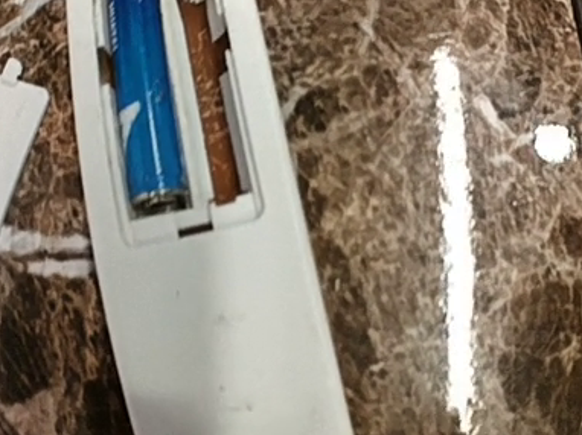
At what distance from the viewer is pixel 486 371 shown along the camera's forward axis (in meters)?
0.098

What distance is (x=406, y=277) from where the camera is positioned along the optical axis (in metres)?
0.100

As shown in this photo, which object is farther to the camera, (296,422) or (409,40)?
(409,40)

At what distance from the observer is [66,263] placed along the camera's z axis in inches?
4.03

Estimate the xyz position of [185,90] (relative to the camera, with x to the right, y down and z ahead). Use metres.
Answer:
(-0.018, -0.022, 0.088)

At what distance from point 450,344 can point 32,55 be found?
11.2cm

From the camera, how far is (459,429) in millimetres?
96

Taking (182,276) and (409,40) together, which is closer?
(182,276)

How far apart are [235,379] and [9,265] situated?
6.0 cm

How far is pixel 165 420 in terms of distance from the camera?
78mm

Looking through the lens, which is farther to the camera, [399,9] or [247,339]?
[399,9]

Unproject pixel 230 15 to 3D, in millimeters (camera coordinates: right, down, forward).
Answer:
(-11, -36, 87)

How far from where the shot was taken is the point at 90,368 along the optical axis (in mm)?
100

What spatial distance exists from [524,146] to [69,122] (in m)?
0.098

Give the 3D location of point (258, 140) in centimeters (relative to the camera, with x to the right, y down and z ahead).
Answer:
(-0.5, -1.3, 8.4)

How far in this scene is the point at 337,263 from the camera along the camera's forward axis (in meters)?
0.101

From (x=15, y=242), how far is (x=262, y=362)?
6.3cm

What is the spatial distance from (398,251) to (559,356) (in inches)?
1.66

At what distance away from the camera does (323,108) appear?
0.105 meters

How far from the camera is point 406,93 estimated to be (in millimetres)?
105

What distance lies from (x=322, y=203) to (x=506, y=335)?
46 mm
